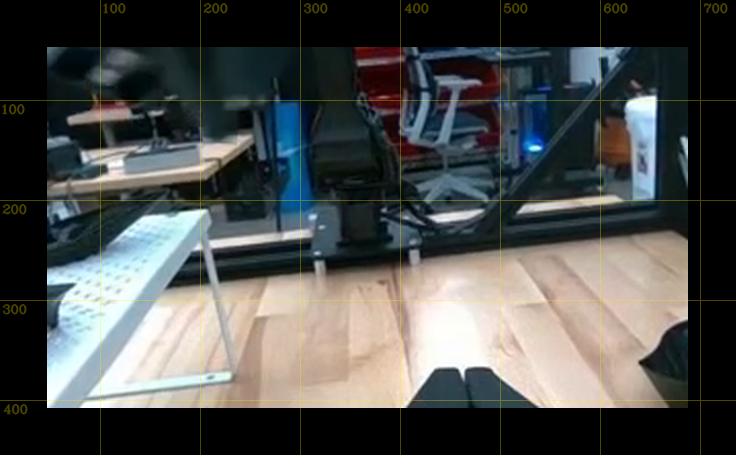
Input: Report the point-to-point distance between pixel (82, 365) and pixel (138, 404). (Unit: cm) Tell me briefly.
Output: About 26.3 cm, straight-line.
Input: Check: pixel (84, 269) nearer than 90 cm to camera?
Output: yes
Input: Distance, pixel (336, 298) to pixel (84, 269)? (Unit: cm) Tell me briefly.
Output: approx 32.1 cm
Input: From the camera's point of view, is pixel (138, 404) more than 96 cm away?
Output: no
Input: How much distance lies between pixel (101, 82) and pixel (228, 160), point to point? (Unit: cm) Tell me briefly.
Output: It's about 181.0 cm.
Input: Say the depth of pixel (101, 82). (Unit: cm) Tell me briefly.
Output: Somewhere near 35.2 cm.
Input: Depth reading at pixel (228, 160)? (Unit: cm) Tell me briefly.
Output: 213.3 cm, roughly.
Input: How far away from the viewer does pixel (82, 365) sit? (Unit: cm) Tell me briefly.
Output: About 25.8 cm from the camera.
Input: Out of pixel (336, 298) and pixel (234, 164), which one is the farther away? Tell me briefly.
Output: That's pixel (234, 164).
